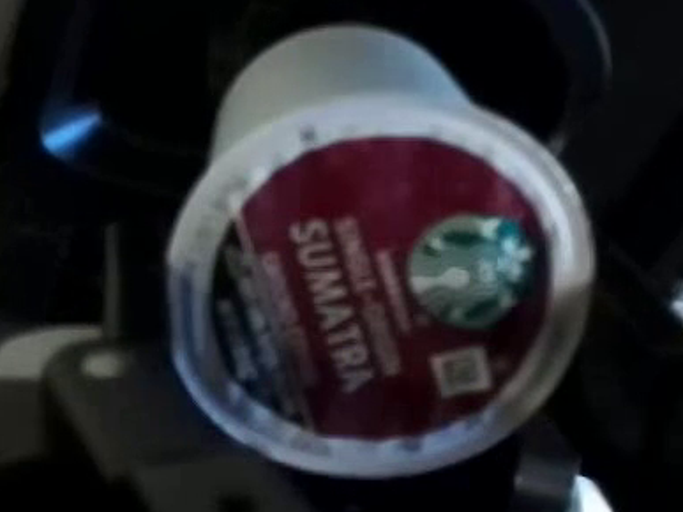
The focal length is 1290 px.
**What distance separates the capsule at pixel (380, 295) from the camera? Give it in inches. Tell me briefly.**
In this image, the depth of the capsule at pixel (380, 295) is roughly 5.8 in.

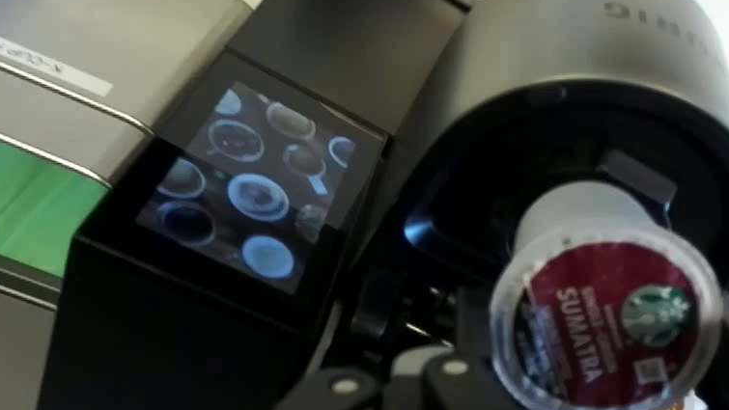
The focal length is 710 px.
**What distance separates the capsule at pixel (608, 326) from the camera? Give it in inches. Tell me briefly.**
In this image, the depth of the capsule at pixel (608, 326) is roughly 5.4 in.

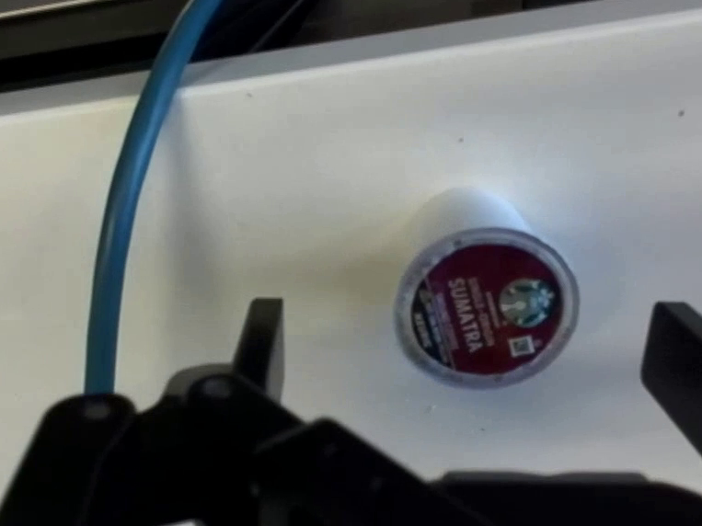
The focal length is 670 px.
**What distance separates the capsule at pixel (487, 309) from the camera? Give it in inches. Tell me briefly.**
In this image, the depth of the capsule at pixel (487, 309) is roughly 7.2 in.

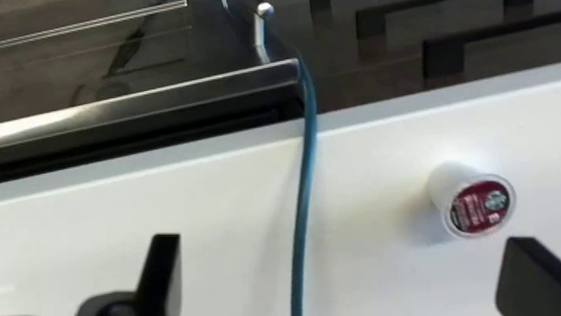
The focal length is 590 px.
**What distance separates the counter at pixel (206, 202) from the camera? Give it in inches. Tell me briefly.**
In this image, the depth of the counter at pixel (206, 202) is roughly 17.0 in.

